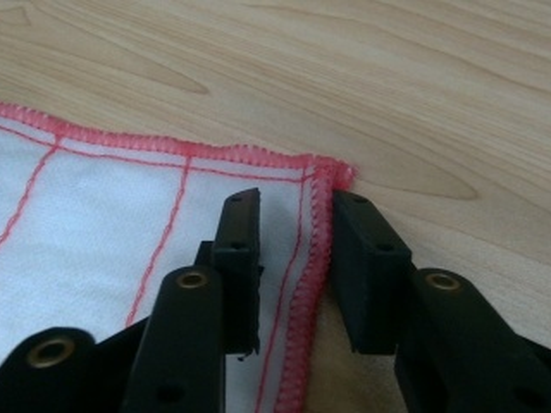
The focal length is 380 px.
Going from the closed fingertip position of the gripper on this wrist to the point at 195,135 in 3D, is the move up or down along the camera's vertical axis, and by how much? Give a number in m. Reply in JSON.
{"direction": "up", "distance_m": 0.032}

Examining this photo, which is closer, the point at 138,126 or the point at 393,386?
the point at 393,386

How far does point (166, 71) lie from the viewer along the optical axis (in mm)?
144

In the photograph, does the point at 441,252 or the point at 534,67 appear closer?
the point at 441,252

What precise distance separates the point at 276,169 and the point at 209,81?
6.0 centimetres

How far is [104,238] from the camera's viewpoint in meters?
0.10

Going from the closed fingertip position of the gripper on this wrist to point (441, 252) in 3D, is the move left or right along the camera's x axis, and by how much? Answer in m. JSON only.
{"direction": "right", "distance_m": 0.045}

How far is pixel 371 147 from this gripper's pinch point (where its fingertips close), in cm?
4.1

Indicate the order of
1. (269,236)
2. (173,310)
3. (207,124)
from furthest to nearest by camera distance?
(207,124) > (269,236) > (173,310)

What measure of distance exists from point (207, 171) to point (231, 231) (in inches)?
1.29

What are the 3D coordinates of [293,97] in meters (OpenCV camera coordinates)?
(0.006, -0.040, 0.137)

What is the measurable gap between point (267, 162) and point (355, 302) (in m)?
0.04

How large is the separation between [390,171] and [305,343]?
0.06 m

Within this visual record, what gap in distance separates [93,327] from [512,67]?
159 mm

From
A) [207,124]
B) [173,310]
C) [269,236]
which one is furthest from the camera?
[207,124]

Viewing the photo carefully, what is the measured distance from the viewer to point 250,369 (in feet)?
0.27

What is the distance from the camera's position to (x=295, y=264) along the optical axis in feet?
0.30

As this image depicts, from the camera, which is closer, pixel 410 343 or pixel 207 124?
pixel 410 343

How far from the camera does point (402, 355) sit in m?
0.07

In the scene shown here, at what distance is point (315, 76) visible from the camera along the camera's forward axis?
0.14 metres

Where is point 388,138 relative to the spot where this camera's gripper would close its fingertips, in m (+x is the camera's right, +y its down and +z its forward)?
(0.034, -0.029, 0.015)

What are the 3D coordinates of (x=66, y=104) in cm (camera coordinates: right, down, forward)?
(-8.0, -3.9, 13.9)

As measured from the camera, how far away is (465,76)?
0.14 metres

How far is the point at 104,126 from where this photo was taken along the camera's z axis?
0.442 feet

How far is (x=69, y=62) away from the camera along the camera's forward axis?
0.15 metres

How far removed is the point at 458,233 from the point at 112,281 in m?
0.10

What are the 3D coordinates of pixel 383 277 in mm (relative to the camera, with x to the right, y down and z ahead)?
(21, 14, 73)
